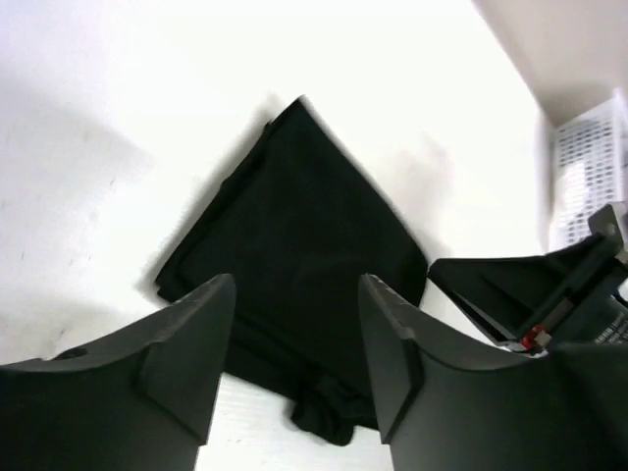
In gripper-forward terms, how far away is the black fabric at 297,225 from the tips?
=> Approximately 99 millimetres.
